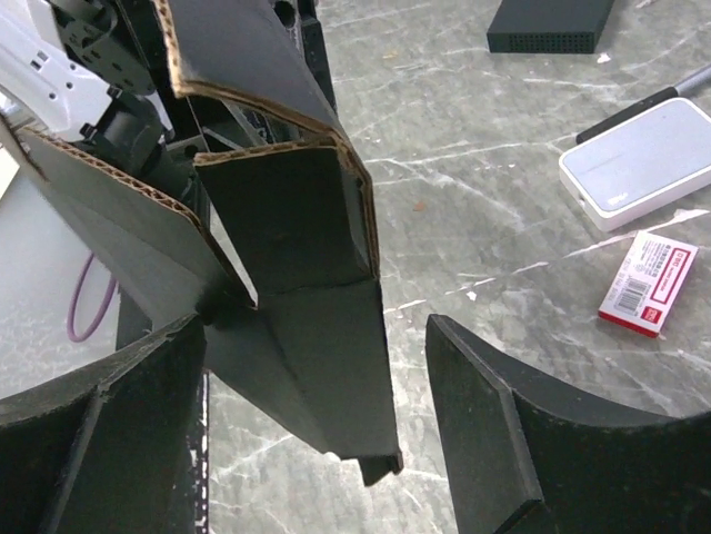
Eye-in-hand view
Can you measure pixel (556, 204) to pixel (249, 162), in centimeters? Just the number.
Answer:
38.1
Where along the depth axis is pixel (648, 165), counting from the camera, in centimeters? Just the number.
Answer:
36.5
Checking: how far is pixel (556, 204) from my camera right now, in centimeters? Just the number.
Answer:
40.4
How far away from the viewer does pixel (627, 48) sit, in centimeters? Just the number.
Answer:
44.6
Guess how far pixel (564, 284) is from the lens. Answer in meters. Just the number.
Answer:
0.372
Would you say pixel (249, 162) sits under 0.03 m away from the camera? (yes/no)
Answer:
No
